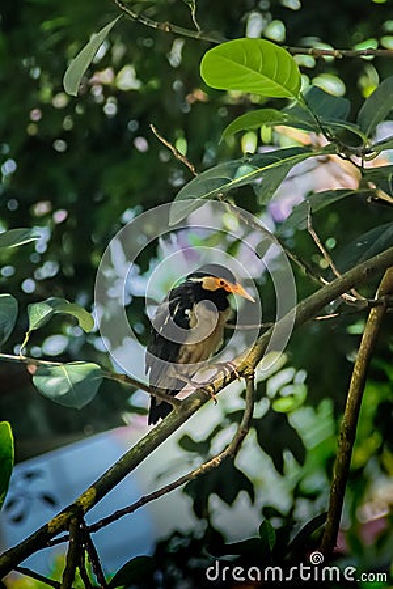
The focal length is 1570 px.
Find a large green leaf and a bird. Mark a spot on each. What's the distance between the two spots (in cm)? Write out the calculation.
Large green leaf: pixel (240, 177), depth ≈ 155.4 cm
Bird: pixel (187, 331), depth ≈ 199.5 cm
Difference across the image ≈ 17.3 cm
Depth difference = 199.5 - 155.4 = 44.1 cm
Distance = √(difference across the image² + depth difference²) = √(17.3² + 44.1²) = 47.4 cm
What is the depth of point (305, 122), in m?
1.57
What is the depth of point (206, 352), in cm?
197.1
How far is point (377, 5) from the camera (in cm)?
256.6
